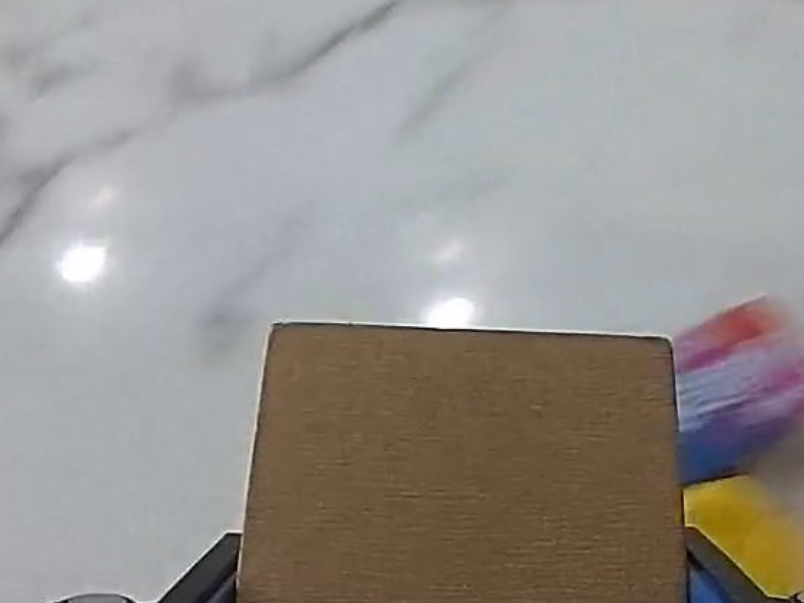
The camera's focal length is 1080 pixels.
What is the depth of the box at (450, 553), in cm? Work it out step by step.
Real size ≈ 5.2 cm
Endpoints: (243, 545), (684, 564)
Size in pixels = √((684 - 243)² + (564 - 545)²) = 441 px
Distance from the camera = focal length · real size / size in pixels = 1080 · 5.2 / 441 = 12.7 cm
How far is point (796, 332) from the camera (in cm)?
36.5
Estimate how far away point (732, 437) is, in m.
0.318
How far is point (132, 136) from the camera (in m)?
0.352
